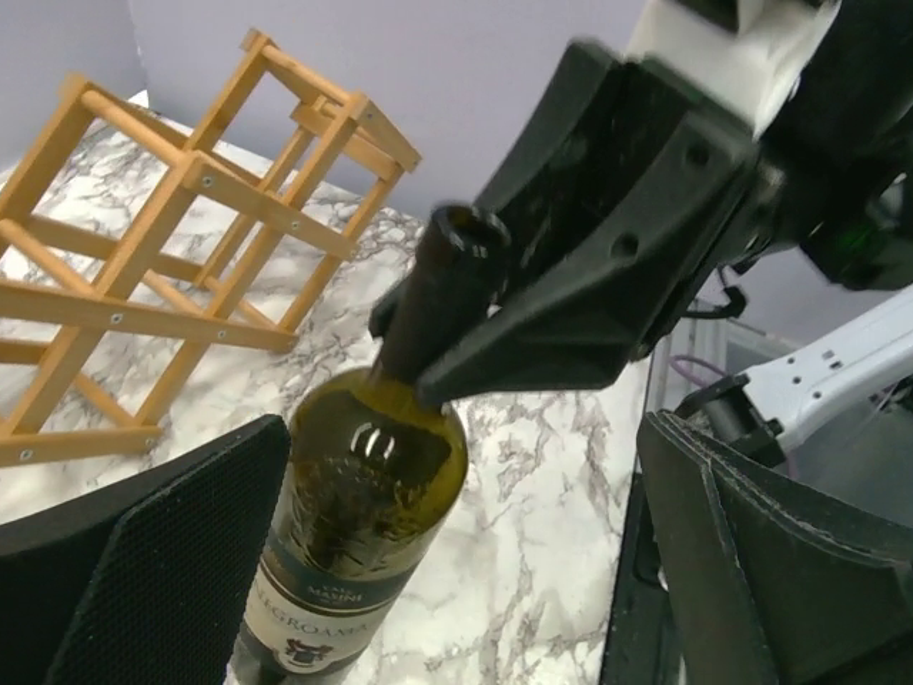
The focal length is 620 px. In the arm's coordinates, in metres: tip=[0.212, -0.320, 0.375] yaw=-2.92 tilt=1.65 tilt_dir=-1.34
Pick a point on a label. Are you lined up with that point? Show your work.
Label: pixel (315, 638)
Going straight down, the gripper lands: below the picture
Offset right in the picture ≈ -0.031 m
Offset up in the picture ≈ 0.004 m
Picture right, in the arm's axes = (cos(yaw), sin(yaw)) = (cos(-2.92), sin(-2.92)) = (-0.976, -0.220)
Picture up, in the arm's axes = (-sin(yaw), cos(yaw)) = (0.220, -0.976)
Move = offset right · picture right + offset up · picture up = -0.031 · (-0.976, -0.220) + 0.004 · (0.220, -0.976) = (0.031, 0.003) m
New position = tip + move = (0.212, -0.320) + (0.031, 0.003) = (0.243, -0.317) m
Length of the move = √(0.031² + 0.003²) = 0.031 m
Lined up (within 0.02 m)? 0.031 ≥ 0.02, so no
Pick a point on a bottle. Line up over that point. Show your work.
Bottle: pixel (378, 455)
Going straight down, the gripper lands: below the picture
Offset right in the picture ≈ -0.018 m
Offset up in the picture ≈ 0.031 m
Picture right, in the arm's axes = (cos(yaw), sin(yaw)) = (cos(-2.92), sin(-2.92)) = (-0.976, -0.220)
Picture up, in the arm's axes = (-sin(yaw), cos(yaw)) = (0.220, -0.976)
Move = offset right · picture right + offset up · picture up = -0.018 · (-0.976, -0.220) + 0.031 · (0.220, -0.976) = (0.024, -0.026) m
New position = tip + move = (0.212, -0.320) + (0.024, -0.026) = (0.236, -0.346) m
Length of the move = √(0.024² + (-0.026)²) = 0.035 m
Lined up before the move (within 0.02 m)? 0.035 ≥ 0.02, so no
